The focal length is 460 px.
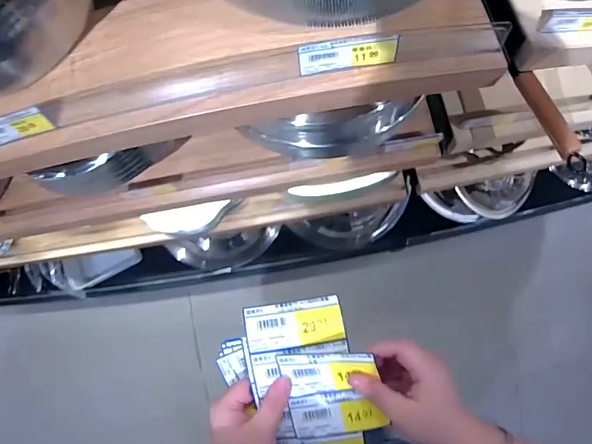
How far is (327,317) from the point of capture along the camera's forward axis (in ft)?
1.185

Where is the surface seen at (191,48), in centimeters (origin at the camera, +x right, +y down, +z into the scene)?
(-9.2, -14.8, 36.6)

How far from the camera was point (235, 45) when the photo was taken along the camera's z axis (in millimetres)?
366

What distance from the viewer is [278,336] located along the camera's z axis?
356 mm

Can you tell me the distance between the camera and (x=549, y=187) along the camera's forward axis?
111.7cm

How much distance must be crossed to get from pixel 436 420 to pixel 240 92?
0.981 ft

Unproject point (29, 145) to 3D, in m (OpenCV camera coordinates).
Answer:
(-0.243, -0.063, 0.357)

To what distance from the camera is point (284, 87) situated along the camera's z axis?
1.164ft

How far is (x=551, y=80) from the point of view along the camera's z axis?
579 mm

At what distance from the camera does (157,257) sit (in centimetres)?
103.7

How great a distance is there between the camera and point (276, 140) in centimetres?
54.7

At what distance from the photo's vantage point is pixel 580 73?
584 mm

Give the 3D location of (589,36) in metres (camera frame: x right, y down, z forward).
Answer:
(0.270, -0.168, 0.330)
